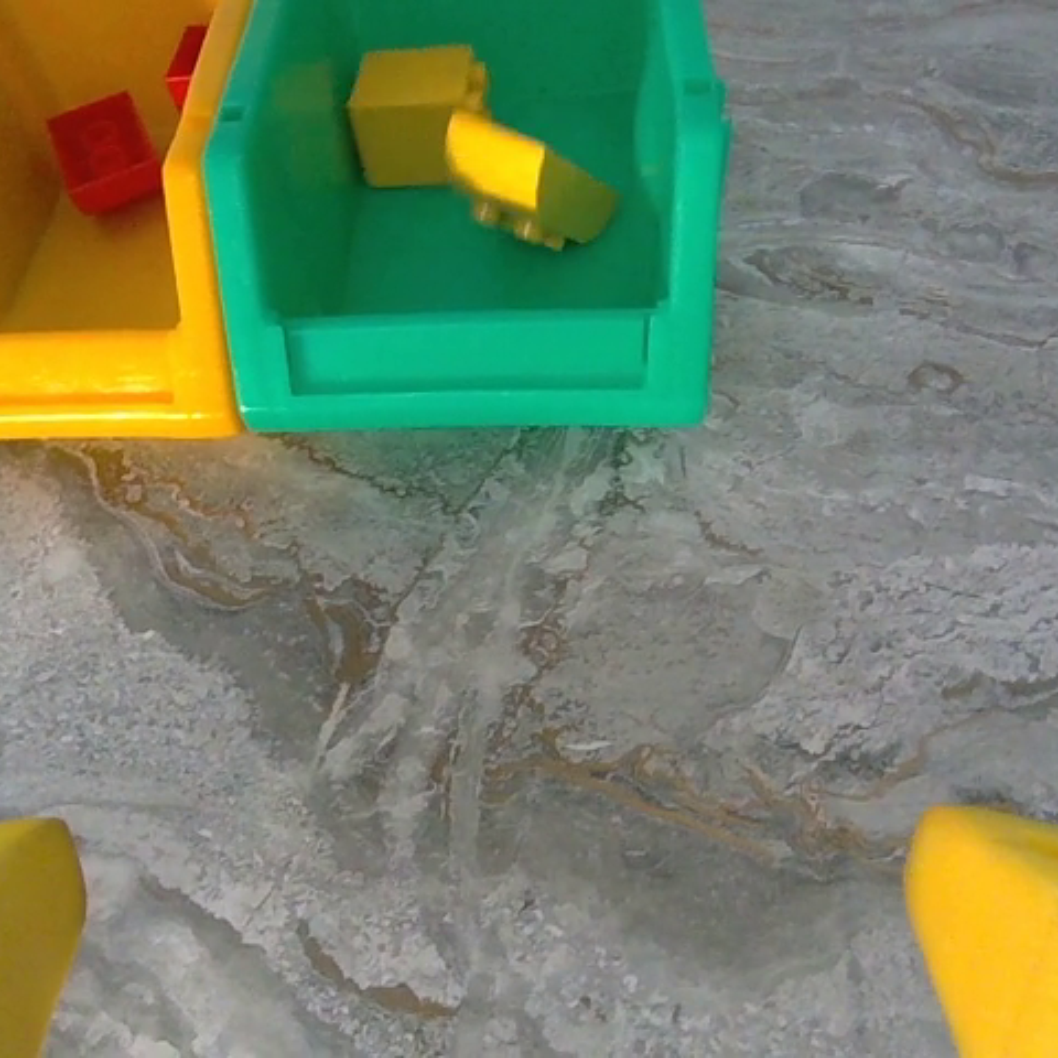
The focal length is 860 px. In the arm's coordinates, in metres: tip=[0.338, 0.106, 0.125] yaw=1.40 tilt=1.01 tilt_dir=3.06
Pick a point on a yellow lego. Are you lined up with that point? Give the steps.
Yellow lego: at (406, 93)
Spot straight below the gripper: (566, 958)
Gap right in the image ~ -0.034 m
Gap up in the image ~ 0.254 m
Image right, in the arm's axes = (cos(yaw), sin(yaw)) = (cos(1.40), sin(1.40)) = (0.170, 0.985)
Image up, in the arm's axes = (-sin(yaw), cos(yaw)) = (-0.985, 0.170)
Move = gap right * image right + gap up * image up = -0.034 * (0.170, 0.985) + 0.254 * (-0.985, 0.170) = (-0.256, 0.010) m
Target = tip + move = (0.338, 0.106) + (-0.256, 0.010) = (0.082, 0.116) m
Distance to move = sqrt((-0.256)**2 + 0.010**2) = 0.256 m
Lined up (within 0.02 m)? 0.256 >= 0.02, so no
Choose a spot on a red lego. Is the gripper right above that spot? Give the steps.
Red lego: at (102, 144)
Spot straight below the gripper: (566, 958)
Gap right in the image ~ -0.146 m
Gap up in the image ~ 0.260 m
Image right, in the arm's axes = (cos(yaw), sin(yaw)) = (cos(1.40), sin(1.40)) = (0.170, 0.985)
Image up, in the arm's axes = (-sin(yaw), cos(yaw)) = (-0.985, 0.170)
Move = gap right * image right + gap up * image up = -0.146 * (0.170, 0.985) + 0.260 * (-0.985, 0.170) = (-0.281, -0.100) m
Target = tip + move = (0.338, 0.106) + (-0.281, -0.100) = (0.057, 0.006) m
Distance to move = sqrt((-0.281)**2 + (-0.100)**2) = 0.298 m
Lined up (within 0.02 m)? 0.298 >= 0.02, so no
